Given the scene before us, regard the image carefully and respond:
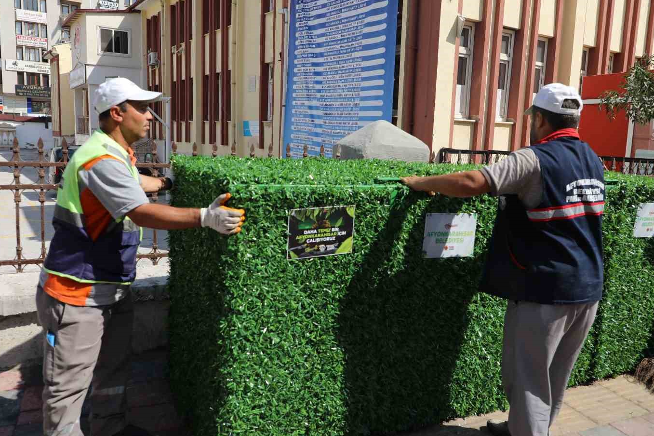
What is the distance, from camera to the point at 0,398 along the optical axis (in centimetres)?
362

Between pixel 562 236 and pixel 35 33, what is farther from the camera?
pixel 35 33

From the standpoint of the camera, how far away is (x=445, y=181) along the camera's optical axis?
8.98 feet

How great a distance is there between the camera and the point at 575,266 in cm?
270

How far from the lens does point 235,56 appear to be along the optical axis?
57.3 ft

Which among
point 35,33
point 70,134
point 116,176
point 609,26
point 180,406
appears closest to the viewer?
point 116,176

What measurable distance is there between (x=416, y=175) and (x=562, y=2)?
11.2 meters

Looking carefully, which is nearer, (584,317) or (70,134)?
(584,317)

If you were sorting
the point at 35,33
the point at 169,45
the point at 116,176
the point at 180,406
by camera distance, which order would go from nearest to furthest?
the point at 116,176 → the point at 180,406 → the point at 169,45 → the point at 35,33

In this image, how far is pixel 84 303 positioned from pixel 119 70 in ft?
95.7

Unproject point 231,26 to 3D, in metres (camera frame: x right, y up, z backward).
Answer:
(-3.20, 6.39, -17.70)

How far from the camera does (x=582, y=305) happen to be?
9.22ft

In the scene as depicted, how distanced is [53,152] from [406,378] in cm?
1598

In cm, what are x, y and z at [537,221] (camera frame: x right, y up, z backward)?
(106, -2, -270)

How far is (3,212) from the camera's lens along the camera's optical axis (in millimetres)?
14144

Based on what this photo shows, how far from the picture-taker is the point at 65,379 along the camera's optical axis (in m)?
2.67

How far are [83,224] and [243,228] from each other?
0.80m

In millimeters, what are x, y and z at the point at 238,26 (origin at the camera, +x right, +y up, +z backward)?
(-2867, 6210, -17251)

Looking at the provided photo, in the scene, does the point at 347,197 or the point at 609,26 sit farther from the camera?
the point at 609,26

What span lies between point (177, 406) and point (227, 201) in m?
1.80

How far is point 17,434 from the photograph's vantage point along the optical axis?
3.22 meters

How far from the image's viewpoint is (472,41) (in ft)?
37.3

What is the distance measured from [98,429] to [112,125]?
1.74 m
